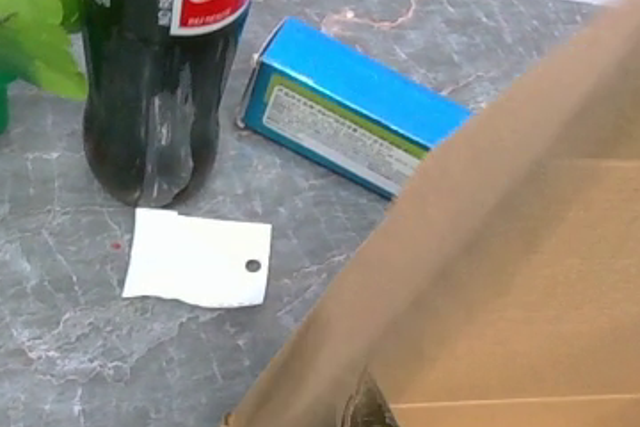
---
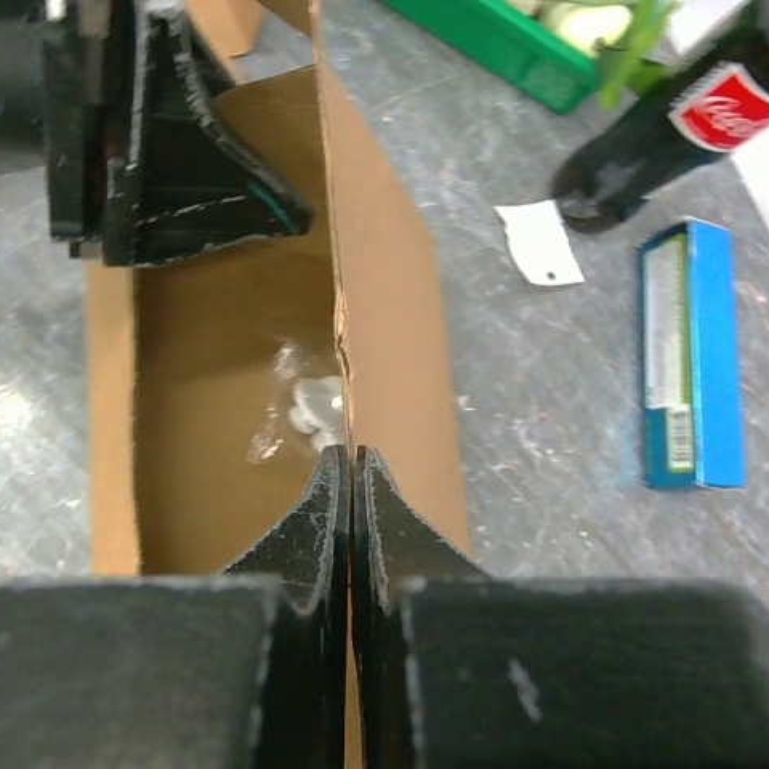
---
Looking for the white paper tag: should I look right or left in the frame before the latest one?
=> left
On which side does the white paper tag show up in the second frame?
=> right
